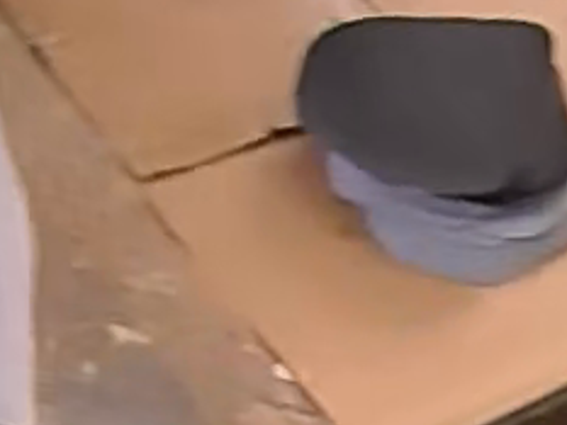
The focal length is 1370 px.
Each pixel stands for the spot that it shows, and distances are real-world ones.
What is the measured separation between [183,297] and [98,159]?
0.21 m

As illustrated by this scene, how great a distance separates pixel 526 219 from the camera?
123.8cm

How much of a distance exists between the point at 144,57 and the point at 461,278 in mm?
531

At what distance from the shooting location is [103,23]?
5.327 ft

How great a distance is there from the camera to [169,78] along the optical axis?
160.8cm

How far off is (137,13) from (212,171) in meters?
0.39

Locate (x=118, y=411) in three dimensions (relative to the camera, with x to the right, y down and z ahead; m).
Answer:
(-0.125, 0.150, 1.031)

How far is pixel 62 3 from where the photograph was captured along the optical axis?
5.386 feet

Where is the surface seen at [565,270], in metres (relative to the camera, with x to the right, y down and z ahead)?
(0.262, 0.054, 1.276)

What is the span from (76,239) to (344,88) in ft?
1.02

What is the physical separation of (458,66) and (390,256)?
0.651ft

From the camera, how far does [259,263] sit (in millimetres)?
1281

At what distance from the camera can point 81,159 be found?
1254 mm

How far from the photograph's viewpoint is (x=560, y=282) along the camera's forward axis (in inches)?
49.95

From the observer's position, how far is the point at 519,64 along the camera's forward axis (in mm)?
1335

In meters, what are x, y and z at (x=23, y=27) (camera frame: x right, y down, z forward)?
(-0.262, -0.186, 1.376)

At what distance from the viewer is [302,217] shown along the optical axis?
1263mm
